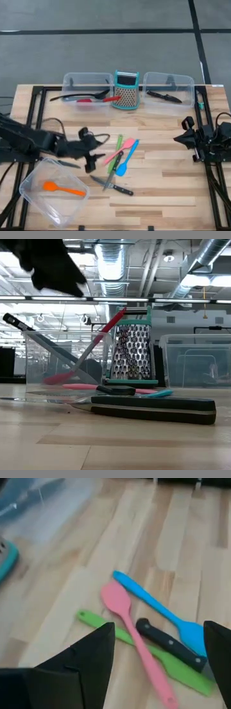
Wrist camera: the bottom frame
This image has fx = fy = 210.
I need to move sideways to line up with the black-handled knife located at (171, 645), and the move is 2.6 centimeters to the right.
In the tool frame, the up-or-down offset from the tool line to the black-handled knife located at (171, 645) is 10.1 centimeters down.
Only counting the approach direction, the black-handled knife located at (171, 645) is forward of the fingertip plane by 14.1 centimeters.
